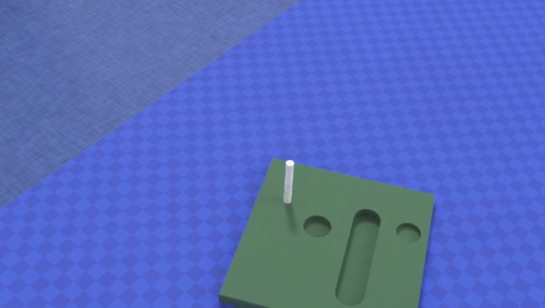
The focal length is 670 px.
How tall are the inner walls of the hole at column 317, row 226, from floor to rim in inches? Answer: 0.2
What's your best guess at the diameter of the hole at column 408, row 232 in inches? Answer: 0.7
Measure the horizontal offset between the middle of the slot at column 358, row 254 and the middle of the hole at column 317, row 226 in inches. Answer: 1.4
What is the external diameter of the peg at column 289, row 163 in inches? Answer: 0.2
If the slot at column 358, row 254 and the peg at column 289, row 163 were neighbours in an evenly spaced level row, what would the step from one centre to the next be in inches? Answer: 2.6
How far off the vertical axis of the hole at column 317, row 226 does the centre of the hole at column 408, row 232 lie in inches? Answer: 2.5
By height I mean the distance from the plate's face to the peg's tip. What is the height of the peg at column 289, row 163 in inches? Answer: 1.6
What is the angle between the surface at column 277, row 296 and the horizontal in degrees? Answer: 0
